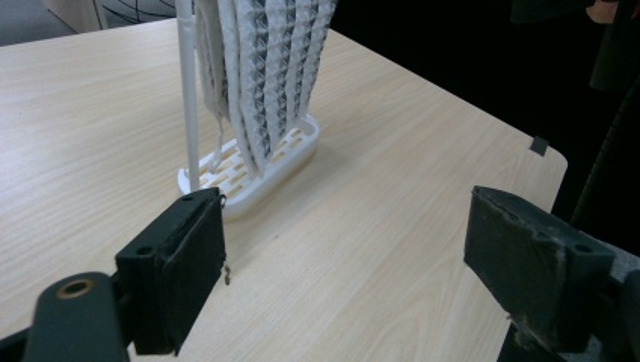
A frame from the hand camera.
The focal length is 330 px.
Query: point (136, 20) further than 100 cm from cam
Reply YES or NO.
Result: YES.
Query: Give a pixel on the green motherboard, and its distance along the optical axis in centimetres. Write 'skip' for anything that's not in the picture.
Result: skip
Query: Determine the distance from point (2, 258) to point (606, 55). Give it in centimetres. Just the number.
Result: 45.4
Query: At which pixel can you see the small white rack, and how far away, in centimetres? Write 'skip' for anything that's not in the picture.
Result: (280, 171), 30.7 cm
